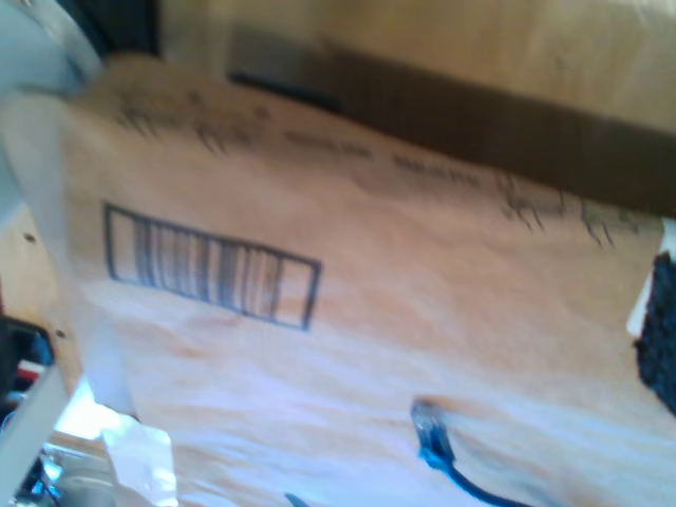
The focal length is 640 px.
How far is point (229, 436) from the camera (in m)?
0.385
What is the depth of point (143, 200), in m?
0.209
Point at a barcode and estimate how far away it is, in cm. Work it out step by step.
Position in the image: (268, 284)
Edge pixels: (104, 239), (315, 297)
Size in the image = √((315 − 104)² + (297 − 239)²) = 219 px
True size ≈ 7.7 cm
Depth = focal length × true size / size in the image = 640 × 7.7 / 219 = 22.5 cm
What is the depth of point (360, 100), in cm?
27.9
